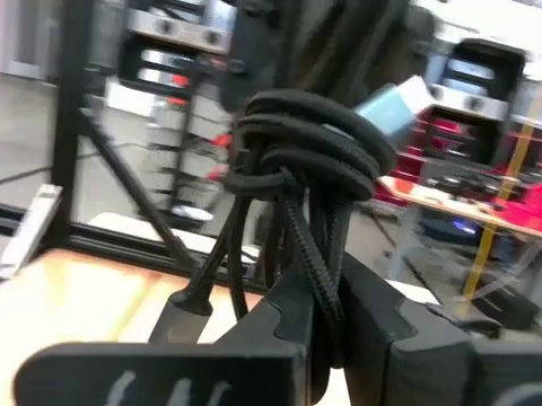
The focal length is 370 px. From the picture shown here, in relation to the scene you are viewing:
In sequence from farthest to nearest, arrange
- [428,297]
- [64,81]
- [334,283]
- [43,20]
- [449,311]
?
[43,20] > [428,297] > [449,311] > [64,81] > [334,283]

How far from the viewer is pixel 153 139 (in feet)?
8.40

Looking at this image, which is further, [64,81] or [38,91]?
[38,91]

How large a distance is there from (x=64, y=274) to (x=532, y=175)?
13.526 feet

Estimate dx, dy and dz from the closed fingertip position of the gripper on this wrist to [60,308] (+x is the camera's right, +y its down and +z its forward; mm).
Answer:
(-285, 117, 364)

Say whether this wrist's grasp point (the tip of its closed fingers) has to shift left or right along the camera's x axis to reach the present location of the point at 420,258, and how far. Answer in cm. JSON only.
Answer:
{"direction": "right", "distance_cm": 136.8}

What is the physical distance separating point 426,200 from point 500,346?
245.5 centimetres

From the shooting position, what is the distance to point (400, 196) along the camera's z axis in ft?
7.53

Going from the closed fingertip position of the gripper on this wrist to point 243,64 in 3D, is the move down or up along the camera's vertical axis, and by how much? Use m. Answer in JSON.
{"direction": "up", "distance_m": 0.075}

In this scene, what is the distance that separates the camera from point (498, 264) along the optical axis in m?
3.40

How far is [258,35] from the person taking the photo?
14.3 cm

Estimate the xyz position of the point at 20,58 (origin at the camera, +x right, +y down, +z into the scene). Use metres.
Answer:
(-3.420, -1.986, 5.041)

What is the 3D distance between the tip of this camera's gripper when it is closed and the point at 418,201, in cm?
234.6

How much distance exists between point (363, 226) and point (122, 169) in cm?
343.5

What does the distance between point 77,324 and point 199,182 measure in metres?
2.56

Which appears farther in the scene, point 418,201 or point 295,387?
point 418,201

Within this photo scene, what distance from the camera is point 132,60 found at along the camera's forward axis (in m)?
0.17

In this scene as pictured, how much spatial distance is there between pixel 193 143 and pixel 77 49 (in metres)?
2.15

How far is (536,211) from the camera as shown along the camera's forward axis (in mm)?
2295

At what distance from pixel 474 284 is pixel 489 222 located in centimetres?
81.0

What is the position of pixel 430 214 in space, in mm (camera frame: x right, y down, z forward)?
(1311, 97, 2930)

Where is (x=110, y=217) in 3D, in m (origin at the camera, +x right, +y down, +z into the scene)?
(-0.327, 0.029, 0.748)

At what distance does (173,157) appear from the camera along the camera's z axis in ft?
8.42

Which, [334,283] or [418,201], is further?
[418,201]

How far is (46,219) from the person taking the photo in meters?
0.57

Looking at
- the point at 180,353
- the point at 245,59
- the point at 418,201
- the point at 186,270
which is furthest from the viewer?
the point at 418,201

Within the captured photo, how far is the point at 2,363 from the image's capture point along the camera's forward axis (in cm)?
37.7
